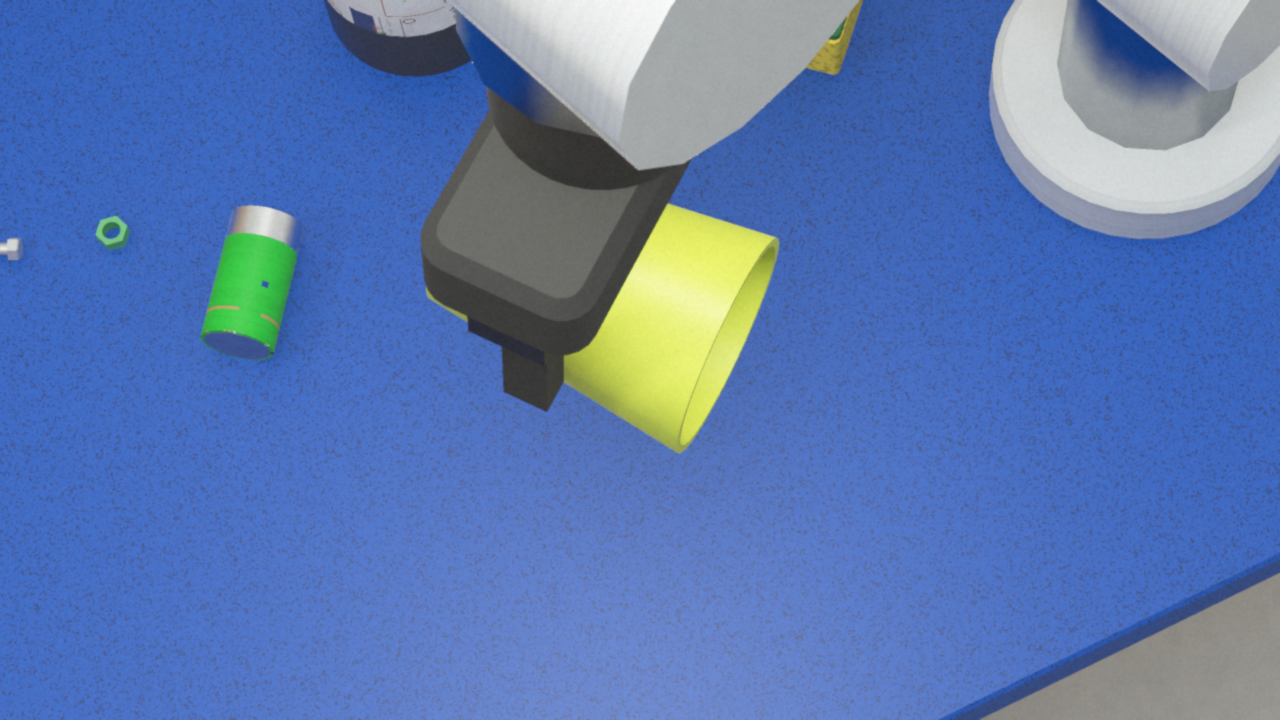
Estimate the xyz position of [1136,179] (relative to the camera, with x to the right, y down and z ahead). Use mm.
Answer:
(216, -79, 1290)

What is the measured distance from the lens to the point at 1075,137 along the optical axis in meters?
1.30

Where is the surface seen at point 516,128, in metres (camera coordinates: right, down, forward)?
(-0.034, -0.064, 0.813)

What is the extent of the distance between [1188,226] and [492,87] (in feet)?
1.95

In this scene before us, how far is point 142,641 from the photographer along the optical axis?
1.27 meters

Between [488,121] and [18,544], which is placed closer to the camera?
[488,121]

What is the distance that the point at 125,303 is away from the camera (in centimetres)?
133.2

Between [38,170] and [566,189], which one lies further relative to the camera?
[38,170]

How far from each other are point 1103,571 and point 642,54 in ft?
2.09

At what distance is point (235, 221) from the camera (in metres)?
1.31

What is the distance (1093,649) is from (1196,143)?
22.7cm

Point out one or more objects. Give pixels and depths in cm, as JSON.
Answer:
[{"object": "battery", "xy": [252, 282], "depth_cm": 129.7}]

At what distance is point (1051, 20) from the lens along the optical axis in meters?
1.32

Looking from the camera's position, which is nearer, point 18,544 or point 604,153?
point 604,153

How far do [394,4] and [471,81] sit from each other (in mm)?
75

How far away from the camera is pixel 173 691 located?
1.26 m

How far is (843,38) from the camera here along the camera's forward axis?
133.4 centimetres

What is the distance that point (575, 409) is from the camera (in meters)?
1.30
